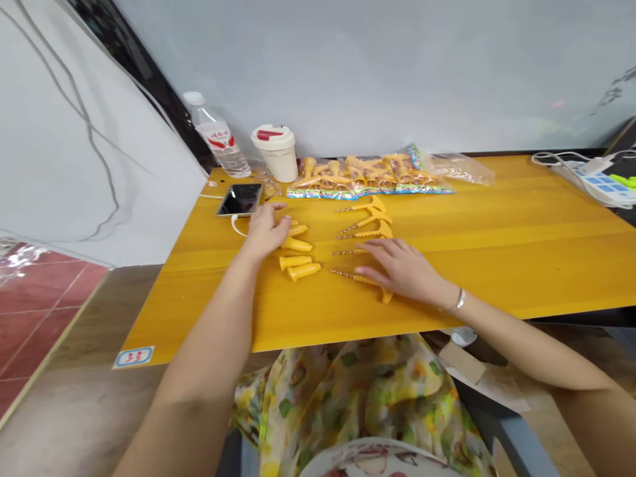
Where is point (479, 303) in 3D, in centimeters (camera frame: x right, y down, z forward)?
(22.9, 12.2, 26.6)

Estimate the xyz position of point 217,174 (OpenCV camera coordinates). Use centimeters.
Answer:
(-26.6, -22.7, 61.3)

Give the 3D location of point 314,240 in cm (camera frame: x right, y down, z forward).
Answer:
(-0.6, 0.6, 42.7)

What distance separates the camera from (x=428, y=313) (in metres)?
0.306

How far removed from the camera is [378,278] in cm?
29.9

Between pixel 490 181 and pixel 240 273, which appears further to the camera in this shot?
pixel 490 181

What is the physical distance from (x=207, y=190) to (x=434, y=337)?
1.080 meters

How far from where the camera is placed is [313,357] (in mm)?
464

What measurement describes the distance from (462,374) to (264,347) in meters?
0.760

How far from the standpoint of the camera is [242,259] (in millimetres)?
332

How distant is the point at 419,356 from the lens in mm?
430

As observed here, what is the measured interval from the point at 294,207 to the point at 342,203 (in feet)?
0.369

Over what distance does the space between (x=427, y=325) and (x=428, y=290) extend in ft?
0.311

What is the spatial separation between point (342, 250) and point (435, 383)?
0.413m

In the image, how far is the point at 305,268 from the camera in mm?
370

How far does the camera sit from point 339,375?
43.1 centimetres

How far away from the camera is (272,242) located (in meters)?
0.353

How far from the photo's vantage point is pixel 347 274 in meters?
0.362

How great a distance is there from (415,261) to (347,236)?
0.164 meters

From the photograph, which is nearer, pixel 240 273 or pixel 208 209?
pixel 240 273
